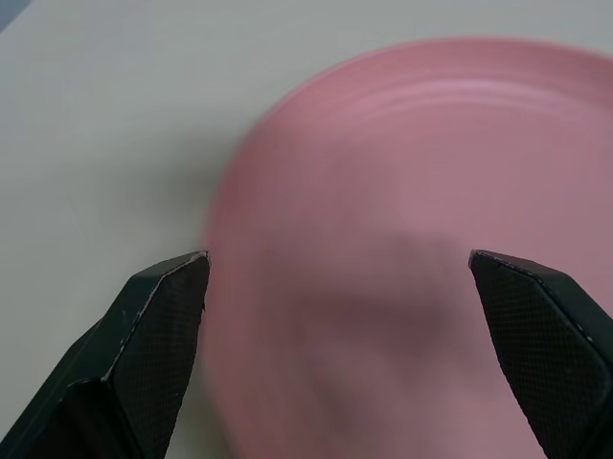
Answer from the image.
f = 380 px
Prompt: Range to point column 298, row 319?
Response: Approximately 119mm.

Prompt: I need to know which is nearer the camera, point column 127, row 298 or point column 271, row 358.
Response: That would be point column 127, row 298.

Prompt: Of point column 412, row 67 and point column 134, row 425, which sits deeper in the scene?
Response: That would be point column 412, row 67.

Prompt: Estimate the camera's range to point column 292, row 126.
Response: I'd estimate 156mm.

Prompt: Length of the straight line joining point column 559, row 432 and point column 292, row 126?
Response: They're about 130mm apart.

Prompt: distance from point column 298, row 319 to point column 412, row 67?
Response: About 120mm.

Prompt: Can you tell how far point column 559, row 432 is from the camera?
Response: It's roughly 66mm from the lens.

